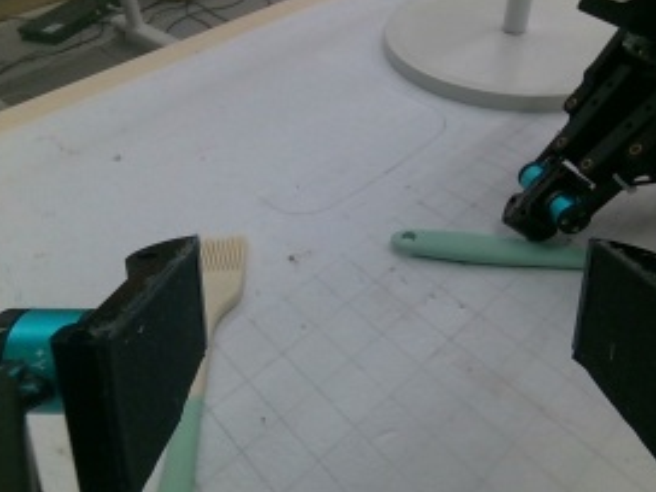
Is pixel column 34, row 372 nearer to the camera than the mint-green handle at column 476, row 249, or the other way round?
pixel column 34, row 372

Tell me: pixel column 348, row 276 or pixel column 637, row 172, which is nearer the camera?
pixel column 637, row 172

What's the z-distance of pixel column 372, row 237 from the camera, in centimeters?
approximately 28.2 cm

